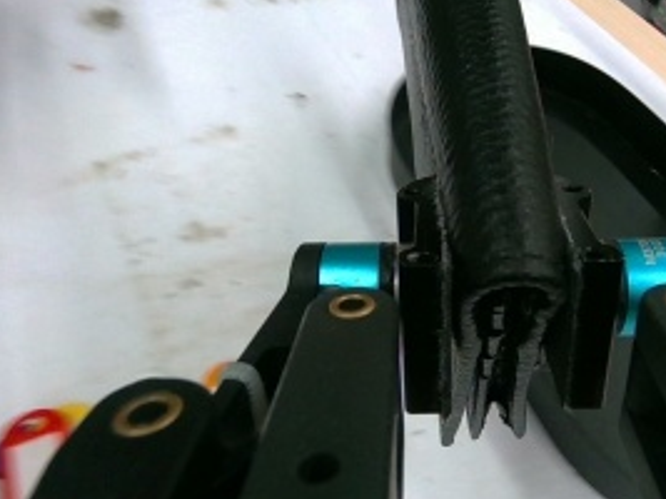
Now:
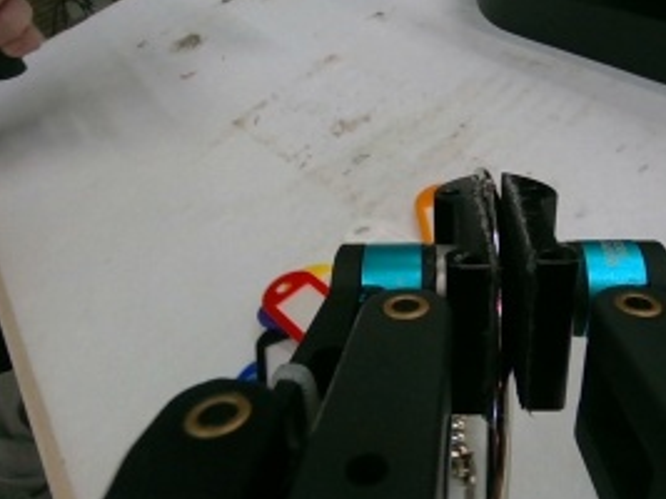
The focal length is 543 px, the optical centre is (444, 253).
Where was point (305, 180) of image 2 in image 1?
[127, 284]
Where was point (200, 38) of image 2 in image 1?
[119, 21]
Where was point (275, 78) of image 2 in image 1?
[165, 126]
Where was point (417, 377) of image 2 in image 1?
on the gripper
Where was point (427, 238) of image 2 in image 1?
hidden
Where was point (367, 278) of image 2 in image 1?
on the gripper
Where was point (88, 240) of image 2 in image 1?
out of view
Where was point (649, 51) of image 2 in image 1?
hidden
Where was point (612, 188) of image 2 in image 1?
hidden
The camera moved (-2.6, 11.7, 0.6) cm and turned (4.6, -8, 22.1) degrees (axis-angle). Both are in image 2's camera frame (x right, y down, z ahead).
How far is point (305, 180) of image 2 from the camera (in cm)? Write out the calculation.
In image 1: (127, 284)
Lens distortion: small
With the camera's turn undone = (127, 284) rotated by (-4.6, 8, -22.1) degrees = (256, 421)
Disparity in y = 421 − 180 = 241 px
Pixels from centre = 421 − 253 = 168 px
Depth = (focal length × move down − pixels from centre × move ahead) / disparity = (543 × 11.7 − 168 × 0.6) / 241 = (6353.1 − 100.8) / 241 = 6252.3 / 241 = 25.9 cm
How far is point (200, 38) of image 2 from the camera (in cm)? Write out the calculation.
In image 1: (119, 21)
Lens distortion: small
With the camera's turn undone = (119, 21) rotated by (-4.6, 8, -22.1) degrees = (171, 196)
Disparity in y = 196 − 38 = 158 px
Pixels from centre = 196 − 253 = -57 px
Depth = (focal length × move down − pixels from centre × move ahead) / disparity = (543 × 11.7 − (-57) × 0.6) / 158 = (6353.1 − (-34.2)) / 158 = 6387.3 / 158 = 40.4 cm
